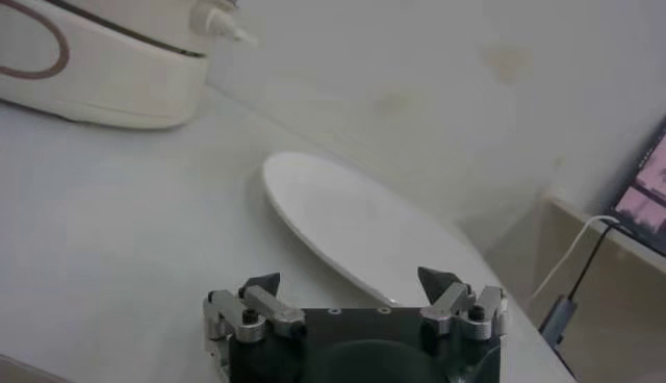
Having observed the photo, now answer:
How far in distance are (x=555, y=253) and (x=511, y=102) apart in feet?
1.034

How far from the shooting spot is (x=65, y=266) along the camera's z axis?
172 mm

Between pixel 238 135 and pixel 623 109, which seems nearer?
pixel 238 135

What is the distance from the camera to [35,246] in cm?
17.4

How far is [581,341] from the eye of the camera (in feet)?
1.804

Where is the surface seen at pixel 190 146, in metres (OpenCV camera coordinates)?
(-0.160, -0.057, 0.377)

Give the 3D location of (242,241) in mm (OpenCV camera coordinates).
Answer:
(-73, 35, 270)

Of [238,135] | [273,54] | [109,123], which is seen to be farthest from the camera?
[273,54]

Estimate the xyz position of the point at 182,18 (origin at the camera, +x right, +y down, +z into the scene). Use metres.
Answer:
(-0.135, -0.158, 0.299)

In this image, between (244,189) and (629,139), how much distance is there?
0.797 m

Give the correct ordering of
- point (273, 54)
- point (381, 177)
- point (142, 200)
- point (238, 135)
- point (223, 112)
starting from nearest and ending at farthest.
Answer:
point (142, 200) < point (238, 135) < point (223, 112) < point (273, 54) < point (381, 177)

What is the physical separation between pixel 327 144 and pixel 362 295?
1.506 feet

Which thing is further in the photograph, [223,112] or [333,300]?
[223,112]

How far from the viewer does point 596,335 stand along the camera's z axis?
1.762 feet

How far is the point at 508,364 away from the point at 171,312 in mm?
297

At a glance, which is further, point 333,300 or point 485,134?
point 485,134

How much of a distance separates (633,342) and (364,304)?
1.602 ft

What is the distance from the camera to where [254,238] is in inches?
11.12

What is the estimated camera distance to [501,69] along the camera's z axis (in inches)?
26.12

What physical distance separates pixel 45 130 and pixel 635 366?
29.91 inches

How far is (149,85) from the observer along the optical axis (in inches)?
12.20

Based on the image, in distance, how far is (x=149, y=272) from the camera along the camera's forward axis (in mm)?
197

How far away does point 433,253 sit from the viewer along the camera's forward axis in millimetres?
459
